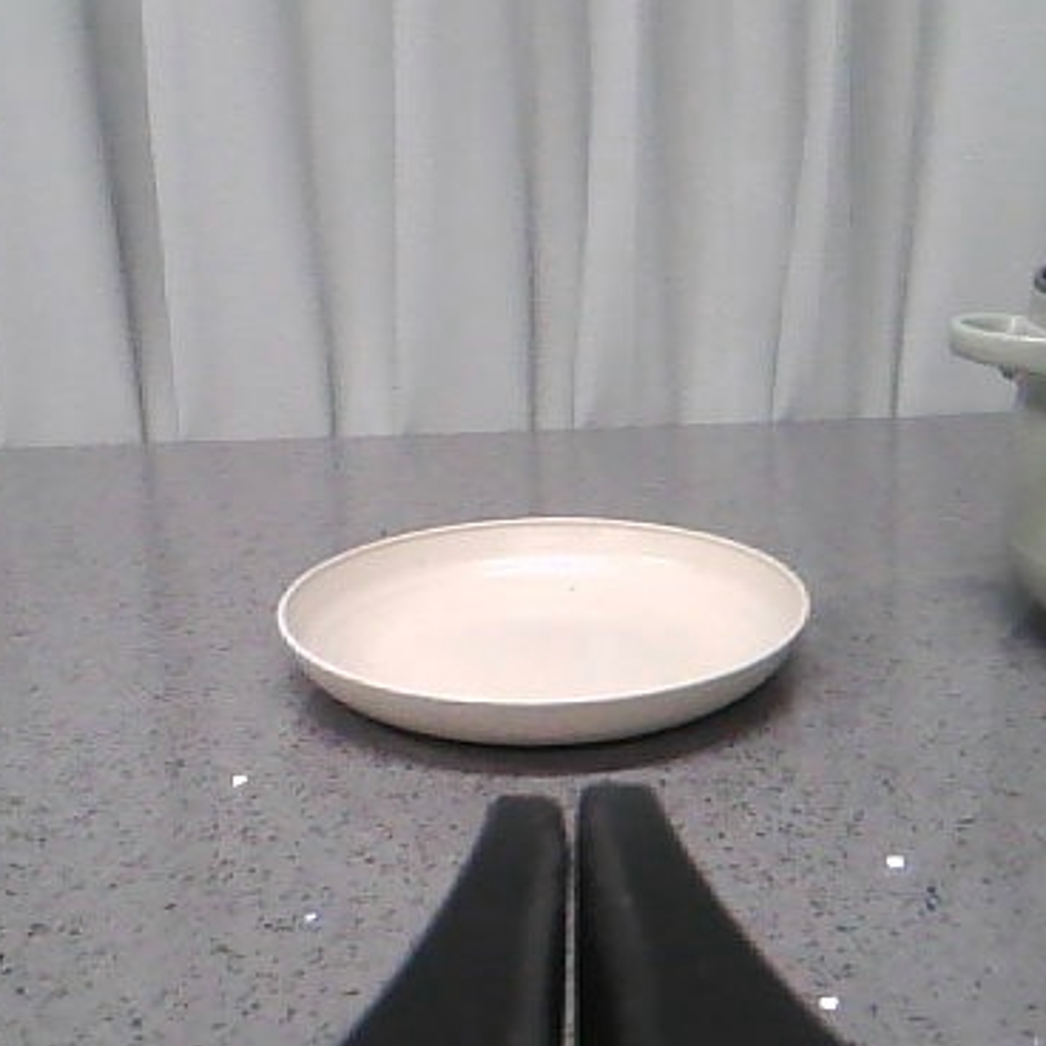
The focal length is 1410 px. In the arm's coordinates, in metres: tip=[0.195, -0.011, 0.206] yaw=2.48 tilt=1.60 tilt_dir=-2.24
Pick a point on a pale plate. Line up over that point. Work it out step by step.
Pale plate: at (535, 632)
Where the gripper would land: below the picture
Error right in the picture ≈ -0.004 m
Error up in the picture ≈ 0.404 m
Picture right, in the arm's axes = (cos(yaw), sin(yaw)) = (cos(2.48), sin(2.48)) = (-0.789, 0.614)
Picture up, in the arm's axes = (-sin(yaw), cos(yaw)) = (-0.614, -0.789)
Move = error right × picture right + error up × picture up = -0.004 × (-0.789, 0.614) + 0.404 × (-0.614, -0.789) = (-0.245, -0.321) m
New position = tip + move = (0.195, -0.011) + (-0.245, -0.321) = (-0.050, -0.332) m
Distance to move = √((-0.245)² + (-0.321)²) = 0.404 m
Lined up already (within 0.02 m)? 0.404 ≥ 0.02, so no
